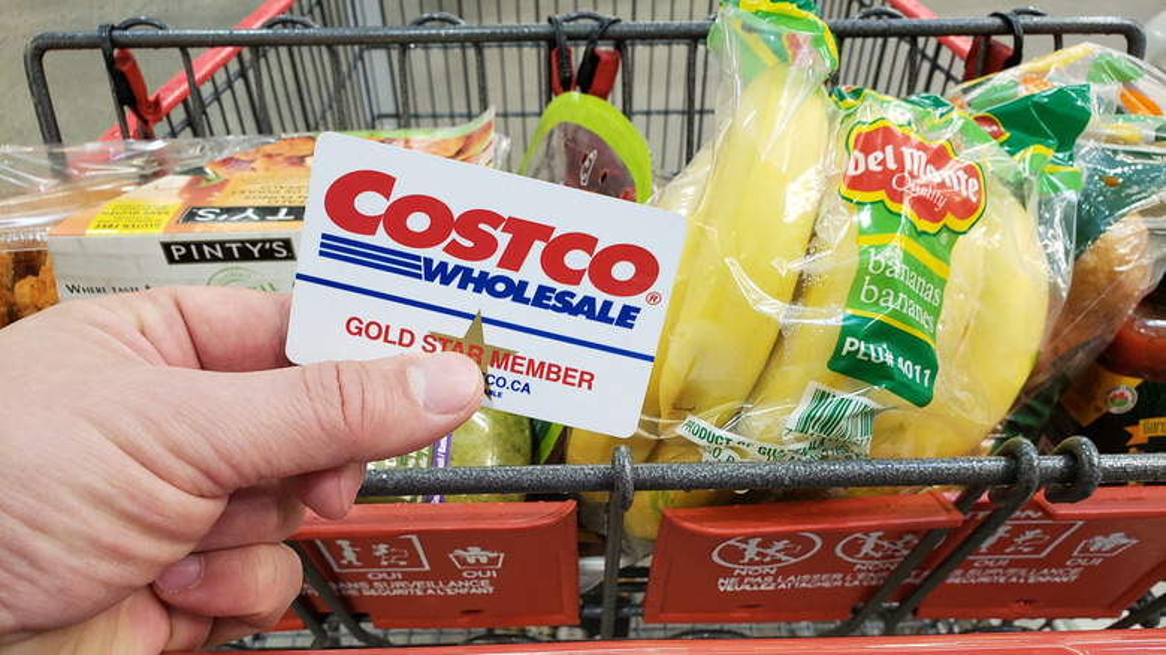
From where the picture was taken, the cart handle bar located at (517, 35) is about 47 centimetres away.
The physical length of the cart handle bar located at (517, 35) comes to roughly 60 centimetres.
